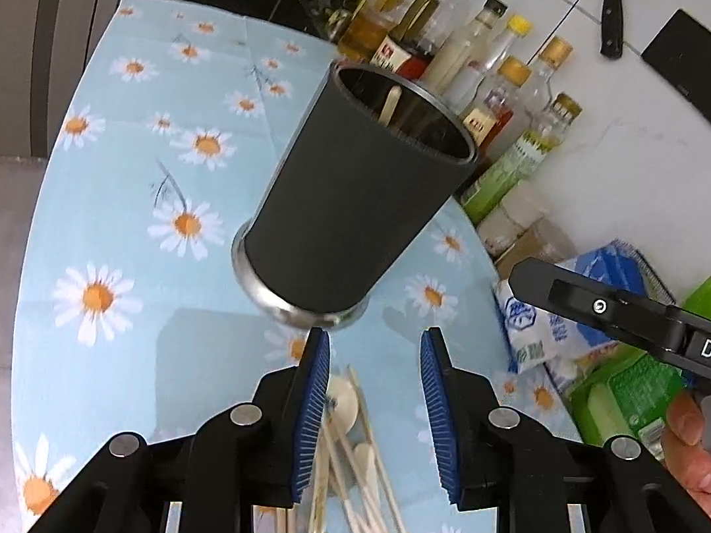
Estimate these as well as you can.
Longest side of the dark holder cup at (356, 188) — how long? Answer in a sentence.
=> From one end to the other, the dark holder cup at (356, 188) is roughly 7.7 inches.
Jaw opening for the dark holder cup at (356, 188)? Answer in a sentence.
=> The width of the dark holder cup at (356, 188) is 3.8 inches.
